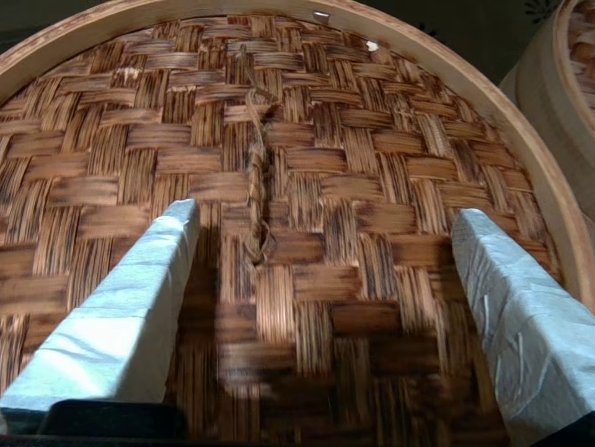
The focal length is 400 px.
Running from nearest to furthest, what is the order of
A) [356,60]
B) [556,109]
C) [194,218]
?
[194,218] → [356,60] → [556,109]

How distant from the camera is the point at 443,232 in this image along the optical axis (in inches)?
6.08

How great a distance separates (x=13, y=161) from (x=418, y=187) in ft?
0.512

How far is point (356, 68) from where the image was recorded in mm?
192

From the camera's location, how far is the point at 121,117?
0.164m

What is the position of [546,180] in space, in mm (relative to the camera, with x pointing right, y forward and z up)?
(103, 167, 18)

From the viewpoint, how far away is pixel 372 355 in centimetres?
13.3

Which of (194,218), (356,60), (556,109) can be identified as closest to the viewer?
(194,218)

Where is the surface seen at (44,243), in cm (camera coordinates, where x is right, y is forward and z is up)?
(-8.8, 13.8, -0.7)

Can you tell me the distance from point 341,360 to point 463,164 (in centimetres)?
9.7

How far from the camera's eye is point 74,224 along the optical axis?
0.466 ft

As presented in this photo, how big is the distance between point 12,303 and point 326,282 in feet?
0.343

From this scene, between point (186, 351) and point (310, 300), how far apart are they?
4.4 centimetres

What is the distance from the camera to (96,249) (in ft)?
0.457

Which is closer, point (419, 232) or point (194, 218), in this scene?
point (194, 218)

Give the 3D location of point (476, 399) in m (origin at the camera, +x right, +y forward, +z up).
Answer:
(0.059, 0.131, -0.058)

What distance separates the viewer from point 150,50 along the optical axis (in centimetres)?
18.5

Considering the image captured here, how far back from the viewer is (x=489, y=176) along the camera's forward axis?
0.170 meters

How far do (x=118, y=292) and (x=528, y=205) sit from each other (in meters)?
0.158

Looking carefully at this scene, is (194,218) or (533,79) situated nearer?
(194,218)

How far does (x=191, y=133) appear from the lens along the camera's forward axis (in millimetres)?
162

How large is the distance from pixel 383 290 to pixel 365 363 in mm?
26

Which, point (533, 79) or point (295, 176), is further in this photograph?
point (533, 79)
